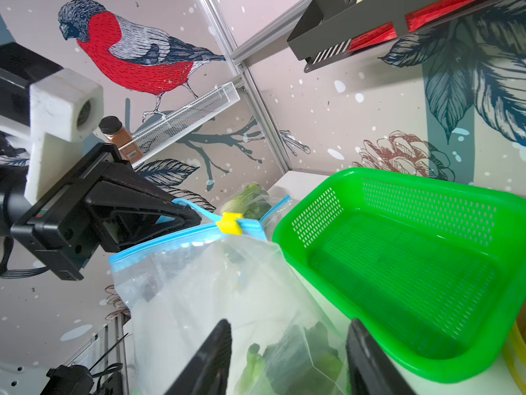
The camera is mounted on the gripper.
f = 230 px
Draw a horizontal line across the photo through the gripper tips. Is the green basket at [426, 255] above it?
yes
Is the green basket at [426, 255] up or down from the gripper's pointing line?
down
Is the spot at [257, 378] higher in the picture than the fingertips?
no
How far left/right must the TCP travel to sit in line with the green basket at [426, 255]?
24.4cm to the right
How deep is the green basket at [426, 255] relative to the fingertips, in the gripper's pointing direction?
around 26.0cm
